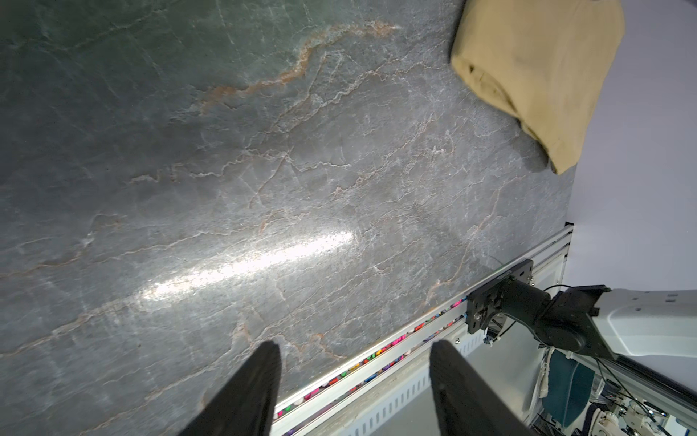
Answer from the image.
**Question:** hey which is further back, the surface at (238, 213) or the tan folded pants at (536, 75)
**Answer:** the tan folded pants at (536, 75)

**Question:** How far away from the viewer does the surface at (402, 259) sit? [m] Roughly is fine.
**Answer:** 0.28 m

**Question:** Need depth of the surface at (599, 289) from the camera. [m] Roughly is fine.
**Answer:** 0.33 m

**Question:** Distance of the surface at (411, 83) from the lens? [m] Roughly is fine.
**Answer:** 0.23 m

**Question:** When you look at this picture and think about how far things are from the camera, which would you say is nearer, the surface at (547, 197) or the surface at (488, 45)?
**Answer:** the surface at (488, 45)

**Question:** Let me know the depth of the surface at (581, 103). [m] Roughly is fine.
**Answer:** 0.40 m

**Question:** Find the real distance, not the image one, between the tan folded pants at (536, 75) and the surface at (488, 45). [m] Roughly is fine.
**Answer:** 0.10 m

